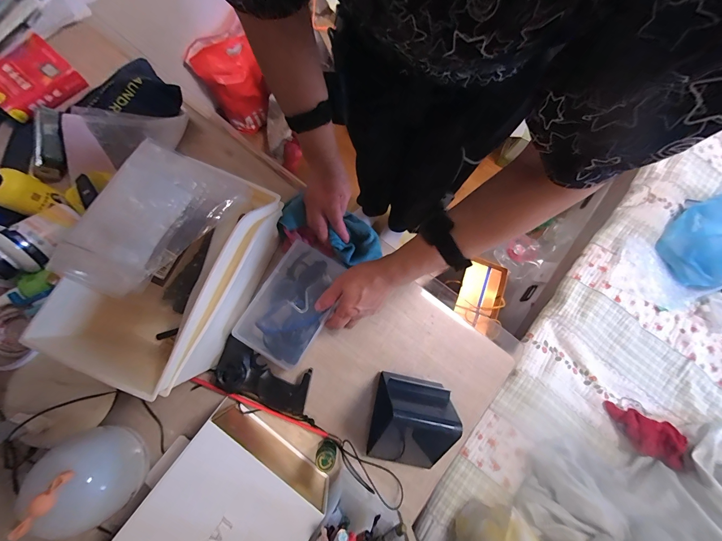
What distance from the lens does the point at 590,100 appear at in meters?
0.188

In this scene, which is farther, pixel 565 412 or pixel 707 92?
pixel 565 412

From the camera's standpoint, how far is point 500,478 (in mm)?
719

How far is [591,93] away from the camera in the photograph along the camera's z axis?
0.187 metres

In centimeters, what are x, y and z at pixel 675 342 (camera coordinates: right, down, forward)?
(89.1, 20.4, 86.0)

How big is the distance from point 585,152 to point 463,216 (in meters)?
0.130

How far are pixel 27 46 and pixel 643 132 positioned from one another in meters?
0.908

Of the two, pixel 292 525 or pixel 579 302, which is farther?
pixel 579 302

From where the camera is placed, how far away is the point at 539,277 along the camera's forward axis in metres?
1.068

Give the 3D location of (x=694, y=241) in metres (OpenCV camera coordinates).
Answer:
(0.928, -0.080, 0.844)

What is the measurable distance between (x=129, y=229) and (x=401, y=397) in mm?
384

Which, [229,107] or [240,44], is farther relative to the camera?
[229,107]

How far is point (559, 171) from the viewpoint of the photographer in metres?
0.259

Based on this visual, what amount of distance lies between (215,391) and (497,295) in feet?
2.688

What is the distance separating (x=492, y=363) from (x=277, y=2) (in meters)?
0.544

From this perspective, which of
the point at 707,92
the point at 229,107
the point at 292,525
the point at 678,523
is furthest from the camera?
the point at 229,107

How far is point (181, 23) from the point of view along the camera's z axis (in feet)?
3.210

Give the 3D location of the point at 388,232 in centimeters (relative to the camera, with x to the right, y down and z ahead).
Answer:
(10.0, -13.5, 108.0)

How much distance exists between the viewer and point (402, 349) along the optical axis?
50.8cm

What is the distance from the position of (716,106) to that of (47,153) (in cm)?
78.5

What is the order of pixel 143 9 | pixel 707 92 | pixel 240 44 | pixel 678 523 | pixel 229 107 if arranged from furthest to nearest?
1. pixel 229 107
2. pixel 240 44
3. pixel 143 9
4. pixel 678 523
5. pixel 707 92

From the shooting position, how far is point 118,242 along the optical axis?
320 mm

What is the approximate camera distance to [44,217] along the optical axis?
1.476ft
